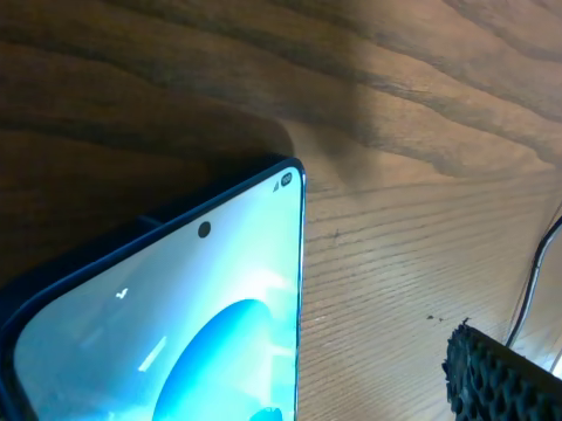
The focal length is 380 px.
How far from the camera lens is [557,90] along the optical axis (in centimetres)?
17.5

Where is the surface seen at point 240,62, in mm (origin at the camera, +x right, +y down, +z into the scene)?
(-9, -33, 85)

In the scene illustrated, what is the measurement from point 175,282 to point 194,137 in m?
0.033

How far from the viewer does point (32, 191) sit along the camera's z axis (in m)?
0.073

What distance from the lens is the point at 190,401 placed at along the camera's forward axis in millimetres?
97

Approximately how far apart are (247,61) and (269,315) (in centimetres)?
6.7

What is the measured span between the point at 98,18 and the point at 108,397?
7.5cm

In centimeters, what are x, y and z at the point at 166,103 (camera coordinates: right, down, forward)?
(-2.4, -2.3, 8.0)

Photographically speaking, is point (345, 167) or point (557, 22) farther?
point (557, 22)

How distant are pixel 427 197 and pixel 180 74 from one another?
0.358 feet

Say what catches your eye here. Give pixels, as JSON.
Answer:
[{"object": "black cable", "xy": [537, 262]}]

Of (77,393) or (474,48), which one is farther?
(474,48)

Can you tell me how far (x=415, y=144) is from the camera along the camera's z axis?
13.2cm

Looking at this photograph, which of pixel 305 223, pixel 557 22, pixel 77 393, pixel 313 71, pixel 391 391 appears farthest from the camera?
pixel 391 391

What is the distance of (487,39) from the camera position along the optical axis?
131mm

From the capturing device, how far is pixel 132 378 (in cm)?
8.3

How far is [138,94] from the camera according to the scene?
7.6cm

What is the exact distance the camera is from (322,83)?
0.100 meters
